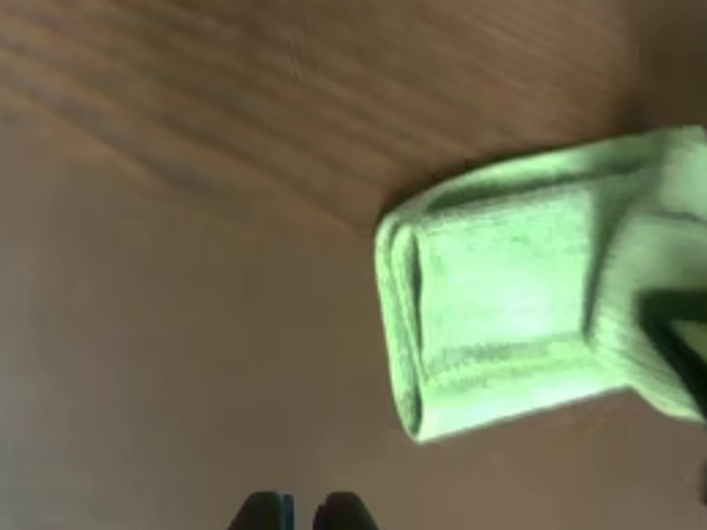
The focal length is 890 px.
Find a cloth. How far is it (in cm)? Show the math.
Location: (523, 254)
Edge pixels: (558, 151), (581, 397)
Apparent span = √((581 − 558)² + (397 − 151)²) = 247 px
True span ≈ 11.5 cm
Depth = focal length × true span / apparent span = 890 × 11.5 / 247 = 41.4 cm
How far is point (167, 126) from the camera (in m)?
0.34
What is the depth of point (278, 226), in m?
0.36
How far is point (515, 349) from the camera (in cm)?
39.7
